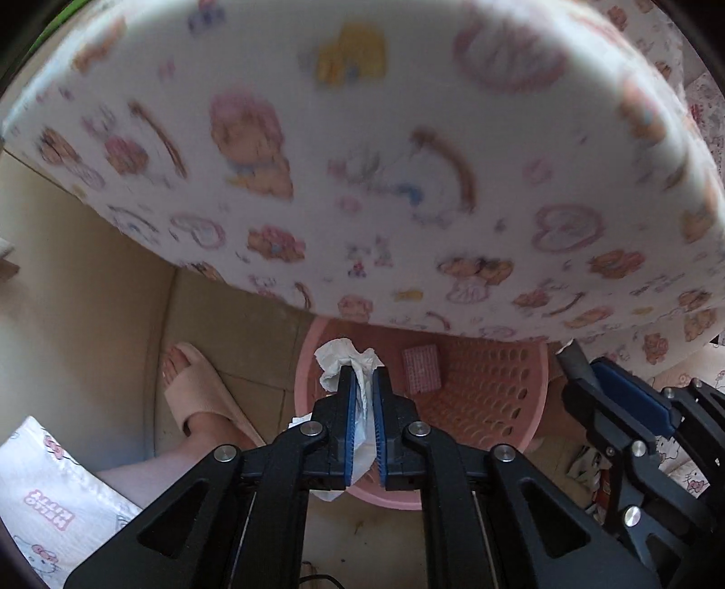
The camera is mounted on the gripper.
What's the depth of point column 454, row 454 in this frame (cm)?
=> Approx. 6.4 cm.
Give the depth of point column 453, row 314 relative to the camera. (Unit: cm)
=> Approx. 17.6 cm.
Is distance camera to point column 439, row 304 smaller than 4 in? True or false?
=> False.
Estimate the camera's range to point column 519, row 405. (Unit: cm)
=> Approx. 24.5 cm.
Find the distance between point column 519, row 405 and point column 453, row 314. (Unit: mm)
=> Approx. 162 mm.
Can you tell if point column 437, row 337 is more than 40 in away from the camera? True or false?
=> False.
